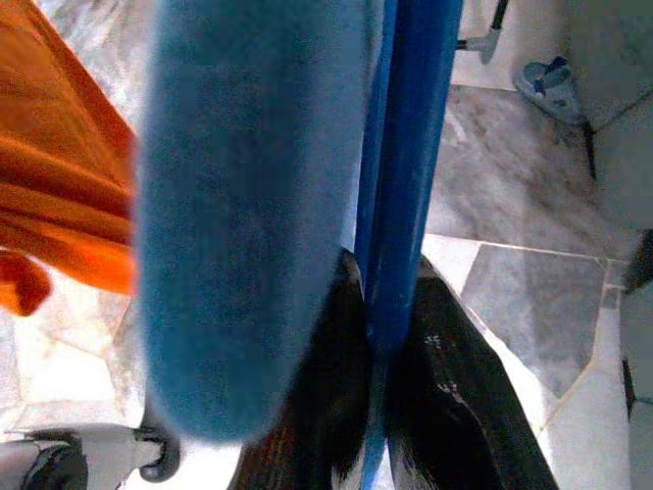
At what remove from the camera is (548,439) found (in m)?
0.67

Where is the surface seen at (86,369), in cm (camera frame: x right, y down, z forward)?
(-43.8, 23.6, 73.9)

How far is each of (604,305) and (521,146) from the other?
31.8cm

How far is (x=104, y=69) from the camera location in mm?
868

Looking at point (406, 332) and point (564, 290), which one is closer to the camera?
point (406, 332)

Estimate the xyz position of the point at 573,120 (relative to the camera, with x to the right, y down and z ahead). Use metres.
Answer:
(0.446, -0.213, 0.739)

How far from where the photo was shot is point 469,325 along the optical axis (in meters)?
0.07

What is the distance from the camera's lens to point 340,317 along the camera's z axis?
0.216 ft

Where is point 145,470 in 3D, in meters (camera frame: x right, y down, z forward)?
(-0.306, 0.388, 0.683)

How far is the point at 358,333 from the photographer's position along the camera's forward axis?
0.214 feet

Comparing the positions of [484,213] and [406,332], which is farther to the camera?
[484,213]

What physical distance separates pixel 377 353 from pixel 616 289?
32.15 inches

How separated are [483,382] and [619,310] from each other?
2.489 feet

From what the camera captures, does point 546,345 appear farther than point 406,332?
Yes

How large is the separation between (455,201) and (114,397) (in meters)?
0.71

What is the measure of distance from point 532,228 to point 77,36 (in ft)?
3.33

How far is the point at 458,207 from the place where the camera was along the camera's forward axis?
0.75 meters

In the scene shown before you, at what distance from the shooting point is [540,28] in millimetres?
827

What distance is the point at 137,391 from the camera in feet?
2.38

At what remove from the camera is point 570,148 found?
30.40 inches

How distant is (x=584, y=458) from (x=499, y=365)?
789mm
